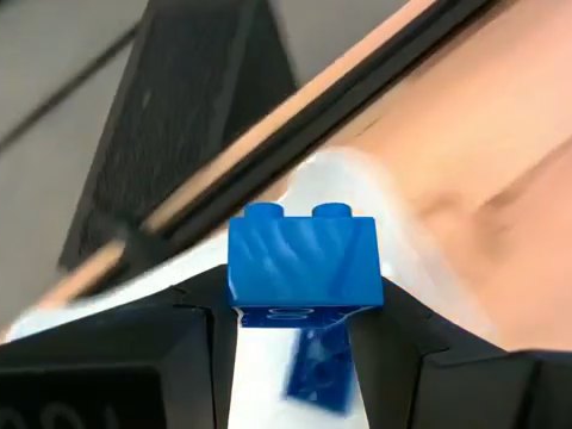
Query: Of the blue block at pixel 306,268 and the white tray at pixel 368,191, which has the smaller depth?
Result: Should be the blue block.
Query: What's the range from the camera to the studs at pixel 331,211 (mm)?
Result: Looks like 80 mm.
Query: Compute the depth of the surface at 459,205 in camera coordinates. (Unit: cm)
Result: 23 cm, roughly.
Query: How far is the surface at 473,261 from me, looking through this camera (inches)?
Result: 9 in, roughly.
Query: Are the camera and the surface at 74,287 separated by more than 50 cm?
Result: No
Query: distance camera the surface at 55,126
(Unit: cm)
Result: Maybe 145 cm.
